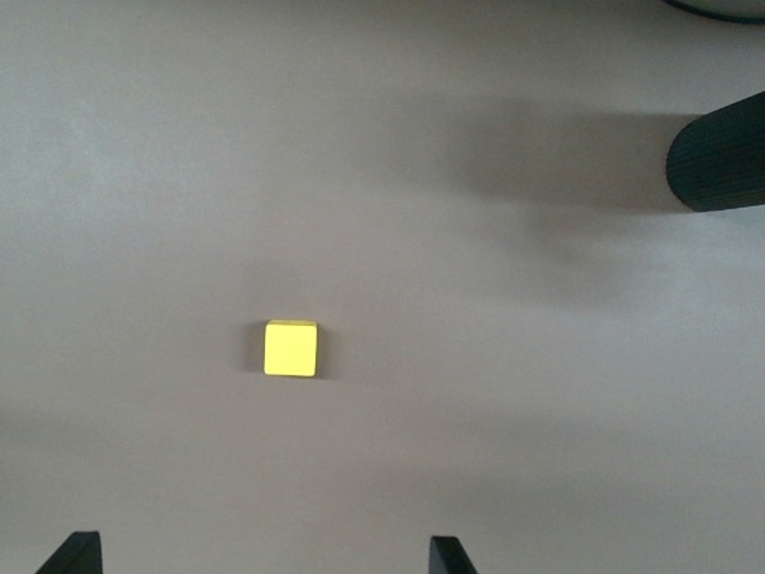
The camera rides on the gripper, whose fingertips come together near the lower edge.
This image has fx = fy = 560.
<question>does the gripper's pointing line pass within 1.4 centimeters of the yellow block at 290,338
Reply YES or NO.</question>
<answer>NO</answer>
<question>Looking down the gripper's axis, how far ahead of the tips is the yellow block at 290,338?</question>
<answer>Still 38.3 centimeters.</answer>
